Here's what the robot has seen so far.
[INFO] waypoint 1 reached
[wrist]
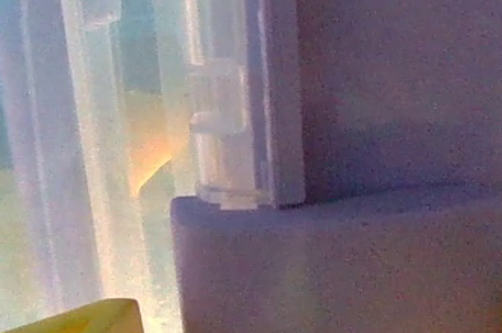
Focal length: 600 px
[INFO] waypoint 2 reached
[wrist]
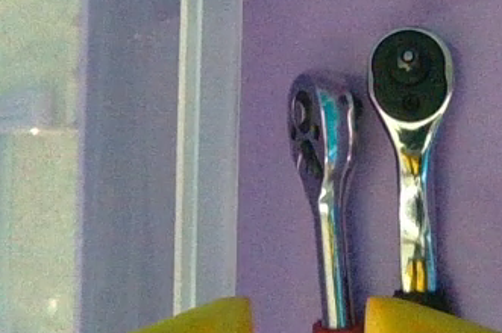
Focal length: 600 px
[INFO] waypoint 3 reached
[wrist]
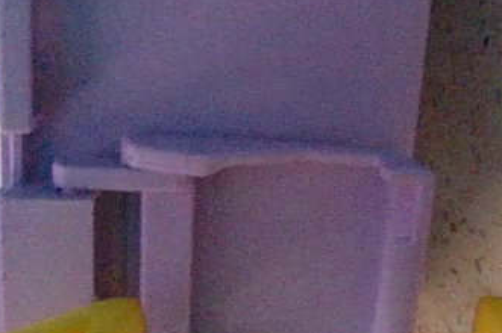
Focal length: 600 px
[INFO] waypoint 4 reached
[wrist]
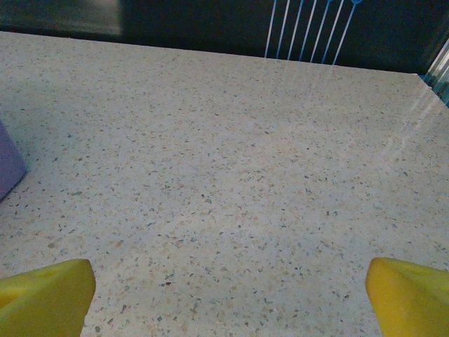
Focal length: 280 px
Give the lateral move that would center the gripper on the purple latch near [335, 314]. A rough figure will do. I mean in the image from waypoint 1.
Right: 4 millimetres.
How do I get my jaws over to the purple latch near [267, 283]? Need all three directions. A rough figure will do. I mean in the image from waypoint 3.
Left: 7 millimetres; up: 2 millimetres; forward: 8 millimetres.
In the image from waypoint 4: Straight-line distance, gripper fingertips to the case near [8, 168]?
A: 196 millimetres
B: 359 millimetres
A
